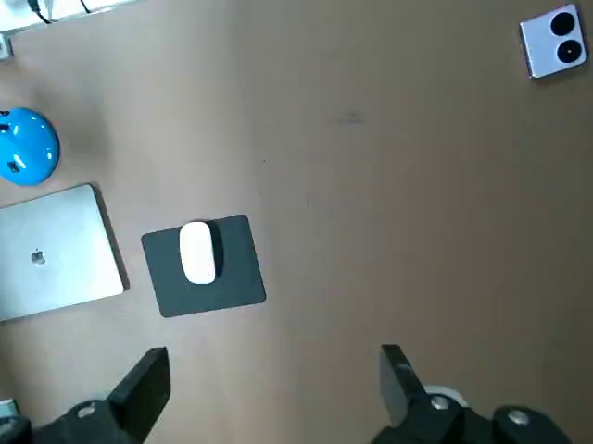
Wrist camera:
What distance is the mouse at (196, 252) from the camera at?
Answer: The range from the camera to the mouse at (196, 252) is 628mm.
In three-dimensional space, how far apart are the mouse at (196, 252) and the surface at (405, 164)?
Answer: The mouse at (196, 252) and the surface at (405, 164) are 383mm apart.
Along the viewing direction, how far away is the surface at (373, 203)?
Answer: The depth of the surface at (373, 203) is 595mm.
